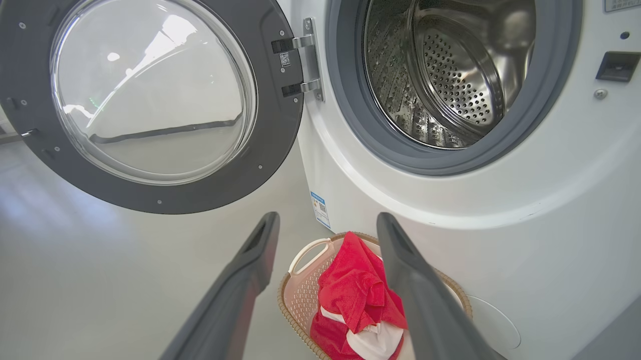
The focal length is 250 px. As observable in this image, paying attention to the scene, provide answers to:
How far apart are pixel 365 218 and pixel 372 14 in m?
0.365

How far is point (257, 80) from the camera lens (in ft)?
1.328

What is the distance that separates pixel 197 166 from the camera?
0.433 meters

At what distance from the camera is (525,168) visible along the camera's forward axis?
0.804 ft

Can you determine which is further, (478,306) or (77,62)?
(478,306)

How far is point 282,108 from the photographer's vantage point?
1.458 ft

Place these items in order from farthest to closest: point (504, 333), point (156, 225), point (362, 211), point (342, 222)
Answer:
point (156, 225) > point (342, 222) > point (362, 211) > point (504, 333)

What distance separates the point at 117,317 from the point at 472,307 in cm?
71.0

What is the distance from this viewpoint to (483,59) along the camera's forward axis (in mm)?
482

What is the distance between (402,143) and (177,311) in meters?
0.580

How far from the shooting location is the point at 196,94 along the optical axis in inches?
14.29

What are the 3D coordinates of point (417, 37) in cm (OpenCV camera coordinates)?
(22.0, -31.5, 54.9)

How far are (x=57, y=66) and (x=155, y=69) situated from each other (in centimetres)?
11.6

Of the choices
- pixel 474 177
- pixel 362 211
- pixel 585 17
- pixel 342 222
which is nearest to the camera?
pixel 585 17

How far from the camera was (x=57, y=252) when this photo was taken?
2.364 ft

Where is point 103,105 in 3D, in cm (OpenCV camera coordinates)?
(-29.2, -9.7, 32.0)

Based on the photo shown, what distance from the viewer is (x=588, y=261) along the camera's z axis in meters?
0.218

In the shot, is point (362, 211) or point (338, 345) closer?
point (338, 345)

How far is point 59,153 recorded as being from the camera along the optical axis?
0.343m

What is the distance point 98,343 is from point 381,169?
0.660 metres

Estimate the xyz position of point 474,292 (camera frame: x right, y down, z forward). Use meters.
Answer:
(0.225, 0.170, 0.352)

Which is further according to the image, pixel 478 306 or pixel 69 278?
pixel 69 278

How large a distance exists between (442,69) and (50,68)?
681 millimetres
